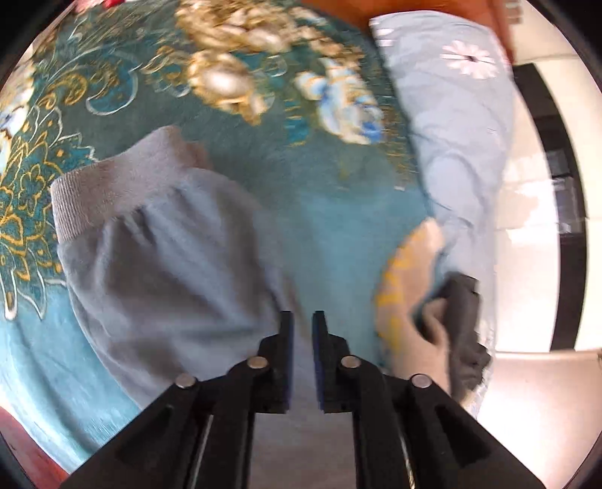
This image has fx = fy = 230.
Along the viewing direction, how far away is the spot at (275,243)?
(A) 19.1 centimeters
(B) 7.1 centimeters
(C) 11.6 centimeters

(A)

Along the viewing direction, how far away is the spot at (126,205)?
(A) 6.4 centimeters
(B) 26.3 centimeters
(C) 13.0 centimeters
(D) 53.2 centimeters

(C)

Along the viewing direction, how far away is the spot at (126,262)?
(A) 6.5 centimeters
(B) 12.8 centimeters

(B)

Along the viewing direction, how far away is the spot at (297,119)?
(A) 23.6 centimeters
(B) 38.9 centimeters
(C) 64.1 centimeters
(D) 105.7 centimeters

(A)

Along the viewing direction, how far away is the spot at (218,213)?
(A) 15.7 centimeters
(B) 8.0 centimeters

(A)

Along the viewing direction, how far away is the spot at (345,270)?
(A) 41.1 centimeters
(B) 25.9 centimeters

(B)

